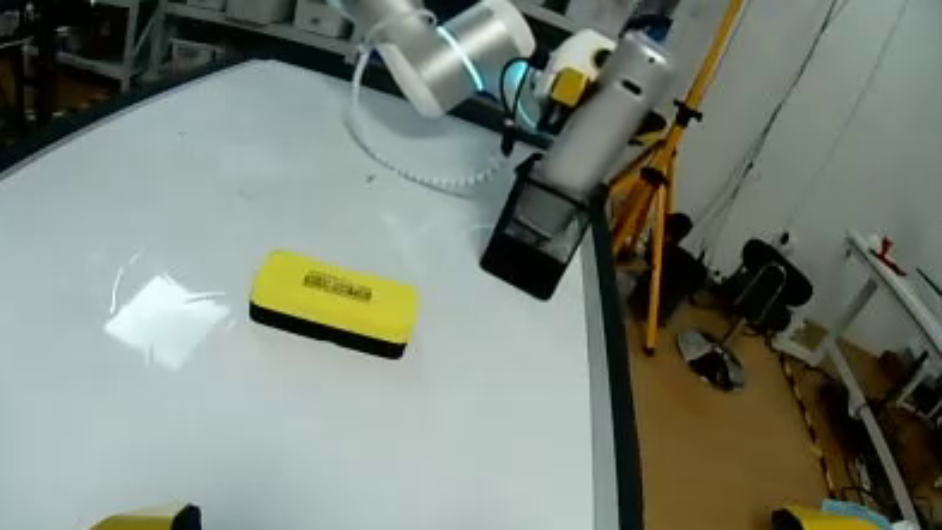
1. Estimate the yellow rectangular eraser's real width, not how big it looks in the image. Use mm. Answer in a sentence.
The yellow rectangular eraser has a width of 48 mm.
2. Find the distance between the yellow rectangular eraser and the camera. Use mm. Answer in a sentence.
Looking through the camera, the yellow rectangular eraser is about 313 mm away.
